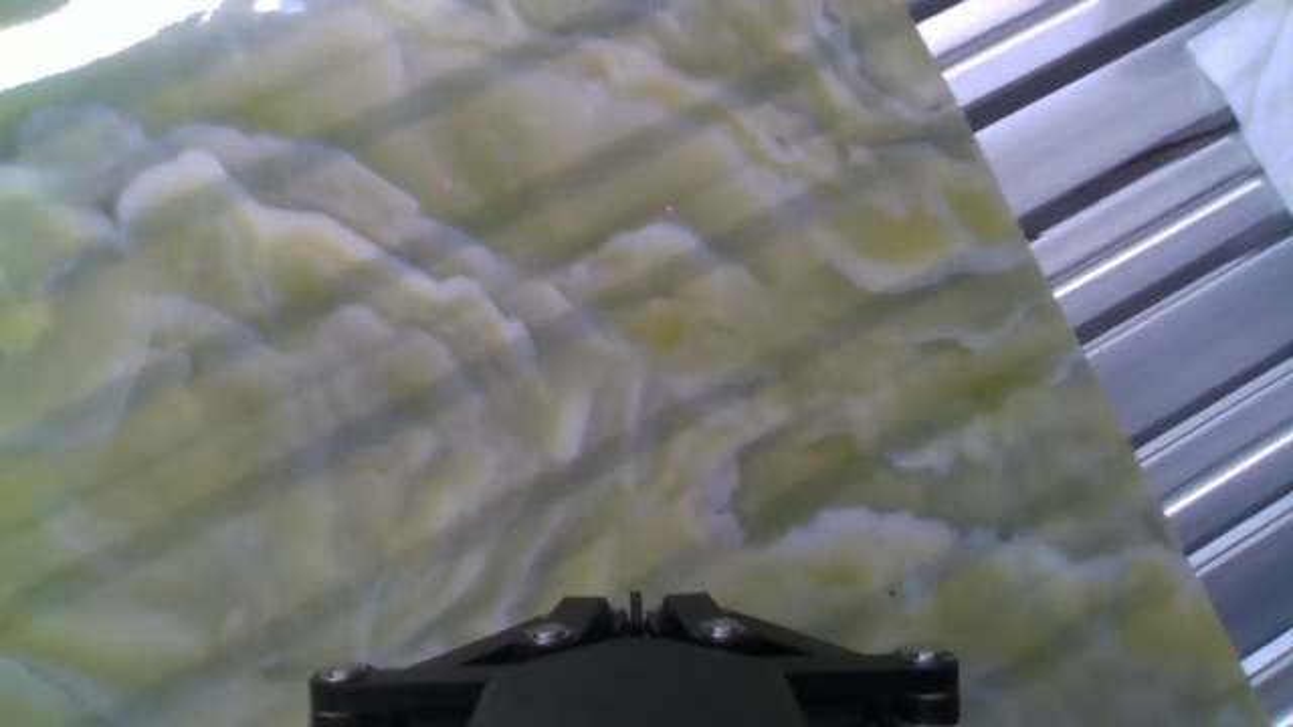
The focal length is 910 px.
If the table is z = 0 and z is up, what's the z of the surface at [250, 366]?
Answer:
Its height is 0mm.
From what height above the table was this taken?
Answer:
The camera is at 273mm.
